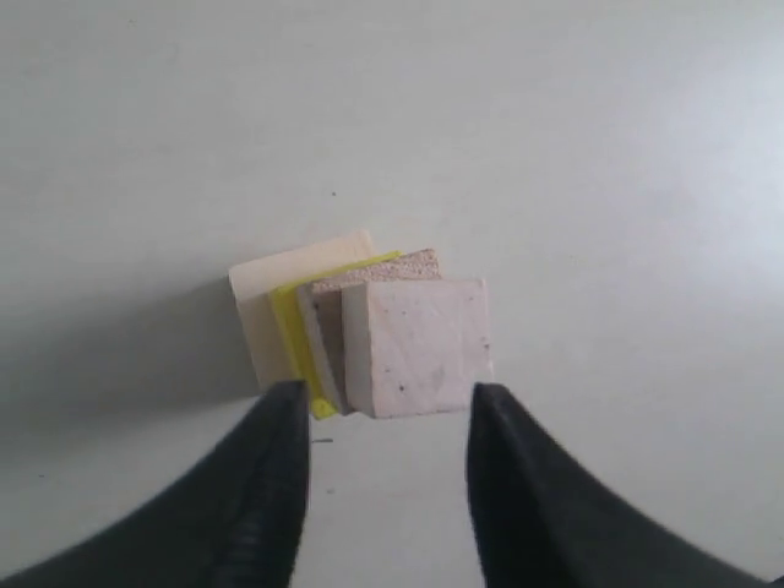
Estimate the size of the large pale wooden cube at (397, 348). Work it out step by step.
Physical size: about 4.8 cm
Edges: (345, 351), (488, 344)
Size in the image = sqrt((488 - 345)^2 + (351 - 344)^2) = 143 px
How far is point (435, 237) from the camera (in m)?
0.42
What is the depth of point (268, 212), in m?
0.40
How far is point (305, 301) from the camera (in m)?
0.23
